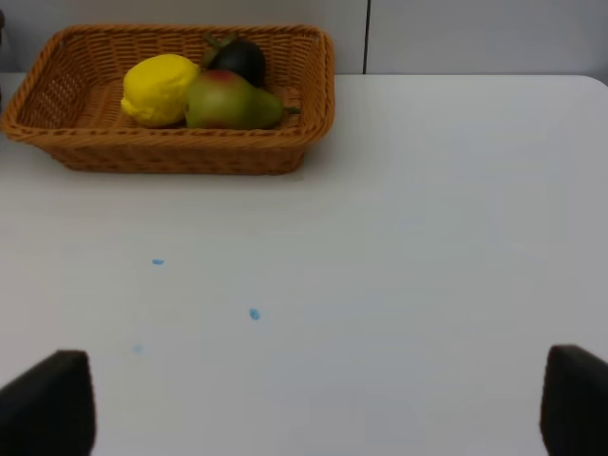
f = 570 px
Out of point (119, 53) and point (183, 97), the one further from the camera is point (119, 53).
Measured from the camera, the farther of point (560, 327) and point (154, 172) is point (154, 172).
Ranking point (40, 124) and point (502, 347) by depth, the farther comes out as point (40, 124).
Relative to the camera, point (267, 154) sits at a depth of 514 mm.
